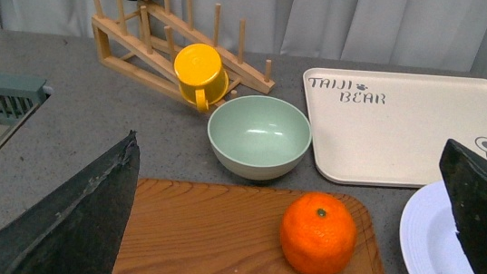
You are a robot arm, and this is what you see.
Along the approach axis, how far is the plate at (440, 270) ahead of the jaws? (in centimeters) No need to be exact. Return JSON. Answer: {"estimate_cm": 14}
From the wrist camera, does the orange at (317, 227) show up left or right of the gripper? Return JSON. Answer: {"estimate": "right"}
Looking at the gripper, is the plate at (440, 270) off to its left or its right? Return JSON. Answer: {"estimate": "right"}
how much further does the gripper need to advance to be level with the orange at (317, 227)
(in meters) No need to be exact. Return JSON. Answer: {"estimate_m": 0.14}
